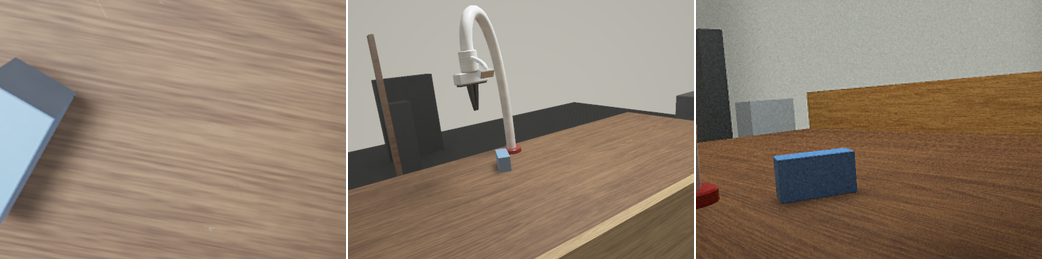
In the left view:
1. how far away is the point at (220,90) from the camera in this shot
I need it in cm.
38.4
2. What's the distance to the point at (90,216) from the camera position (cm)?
42.1
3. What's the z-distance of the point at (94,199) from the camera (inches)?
16.4
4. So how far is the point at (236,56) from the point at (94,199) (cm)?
14.5
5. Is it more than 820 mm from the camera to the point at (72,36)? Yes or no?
no
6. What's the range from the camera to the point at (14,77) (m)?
0.355
